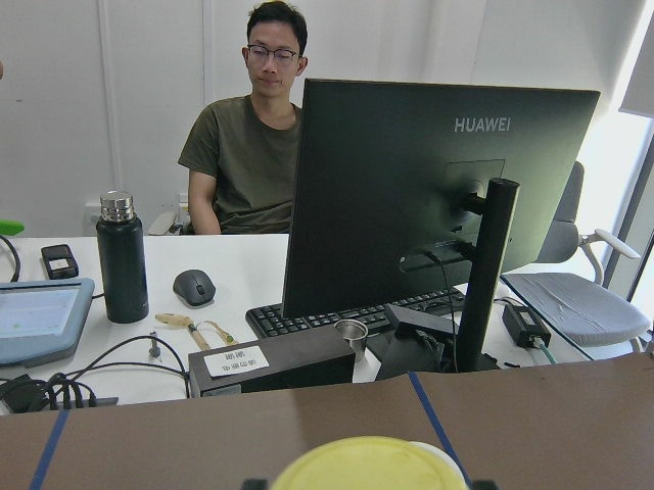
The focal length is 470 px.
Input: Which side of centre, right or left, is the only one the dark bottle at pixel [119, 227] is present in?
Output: left
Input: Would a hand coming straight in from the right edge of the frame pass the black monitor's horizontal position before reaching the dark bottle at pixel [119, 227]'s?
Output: yes
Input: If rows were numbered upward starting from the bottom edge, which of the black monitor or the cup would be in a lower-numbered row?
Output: the cup
